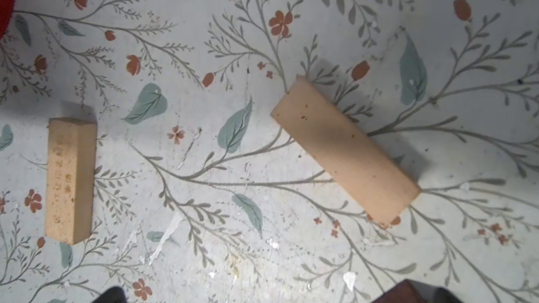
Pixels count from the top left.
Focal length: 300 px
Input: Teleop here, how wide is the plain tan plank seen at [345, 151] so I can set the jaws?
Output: I'd say 0.025 metres.
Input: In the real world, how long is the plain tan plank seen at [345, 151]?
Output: Somewhere around 0.075 metres.
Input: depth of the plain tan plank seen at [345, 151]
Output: Looks like 0.144 metres.
